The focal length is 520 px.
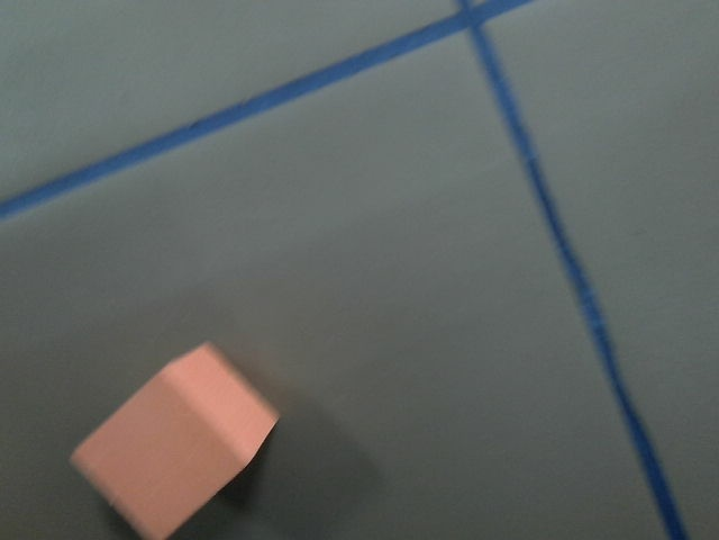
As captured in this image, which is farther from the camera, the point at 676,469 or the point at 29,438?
the point at 29,438

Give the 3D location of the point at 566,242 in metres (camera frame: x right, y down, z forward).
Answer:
(0.113, -0.017, 0.287)

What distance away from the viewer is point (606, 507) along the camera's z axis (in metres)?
0.29

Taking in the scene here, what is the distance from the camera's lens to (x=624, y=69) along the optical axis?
0.925 feet

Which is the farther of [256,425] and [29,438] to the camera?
[29,438]

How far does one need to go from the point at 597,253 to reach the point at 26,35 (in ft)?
1.14

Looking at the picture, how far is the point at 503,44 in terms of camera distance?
285 mm

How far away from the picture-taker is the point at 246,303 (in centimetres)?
29.7

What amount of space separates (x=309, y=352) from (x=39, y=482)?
7.06 inches

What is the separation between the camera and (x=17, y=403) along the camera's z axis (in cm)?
30.7

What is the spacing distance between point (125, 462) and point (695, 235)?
313 millimetres

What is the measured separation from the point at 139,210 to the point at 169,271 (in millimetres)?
39

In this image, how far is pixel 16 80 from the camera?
30.1 cm

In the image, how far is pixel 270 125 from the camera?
0.963 feet

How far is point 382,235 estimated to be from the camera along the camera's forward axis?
292mm

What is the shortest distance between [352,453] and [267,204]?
0.488 feet

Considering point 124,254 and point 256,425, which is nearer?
point 256,425

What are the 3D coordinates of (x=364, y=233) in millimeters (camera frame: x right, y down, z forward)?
(3, -22, 293)

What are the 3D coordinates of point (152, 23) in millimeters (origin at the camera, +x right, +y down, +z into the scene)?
(-118, -142, 296)

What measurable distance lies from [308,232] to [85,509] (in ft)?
0.69

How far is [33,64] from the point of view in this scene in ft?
0.98
